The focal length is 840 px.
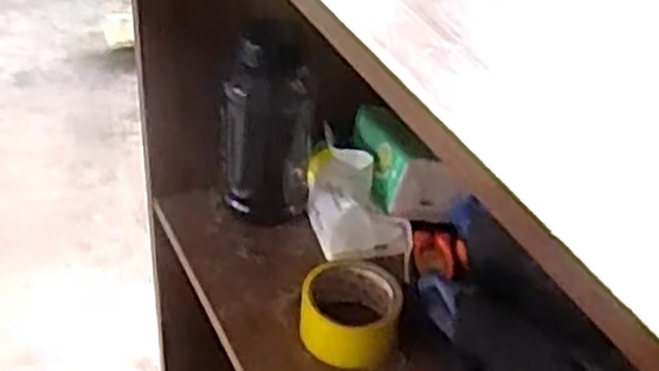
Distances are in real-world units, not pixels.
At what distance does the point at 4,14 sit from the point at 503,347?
2.152 meters

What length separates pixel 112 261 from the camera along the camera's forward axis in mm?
1601

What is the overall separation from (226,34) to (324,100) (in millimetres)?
118

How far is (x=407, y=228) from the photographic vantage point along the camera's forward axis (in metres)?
0.896

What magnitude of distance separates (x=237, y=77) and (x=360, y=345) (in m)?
0.287

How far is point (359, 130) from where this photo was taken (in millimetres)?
1003

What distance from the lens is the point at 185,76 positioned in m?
0.918

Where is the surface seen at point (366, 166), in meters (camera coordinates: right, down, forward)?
(0.041, -0.021, 0.930)

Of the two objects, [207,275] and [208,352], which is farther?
[208,352]

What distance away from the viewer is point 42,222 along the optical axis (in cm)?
160.8

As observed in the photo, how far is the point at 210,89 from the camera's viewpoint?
90.8cm

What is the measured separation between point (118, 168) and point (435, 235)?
39.11 inches

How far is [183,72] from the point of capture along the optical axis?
0.914 m

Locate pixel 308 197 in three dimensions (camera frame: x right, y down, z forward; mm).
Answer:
(-23, 13, 943)

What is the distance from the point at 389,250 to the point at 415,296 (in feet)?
0.349

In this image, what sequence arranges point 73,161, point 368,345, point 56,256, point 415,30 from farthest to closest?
point 73,161 → point 56,256 → point 415,30 → point 368,345

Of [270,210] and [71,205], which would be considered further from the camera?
[71,205]

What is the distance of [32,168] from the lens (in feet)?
5.823

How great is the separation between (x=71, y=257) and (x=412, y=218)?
2.941 feet

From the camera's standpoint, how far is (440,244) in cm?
91.9

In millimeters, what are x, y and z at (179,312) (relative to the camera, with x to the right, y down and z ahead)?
(-191, 161, 1072)

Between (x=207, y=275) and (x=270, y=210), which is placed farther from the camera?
(x=270, y=210)

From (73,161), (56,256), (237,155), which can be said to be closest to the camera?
(237,155)
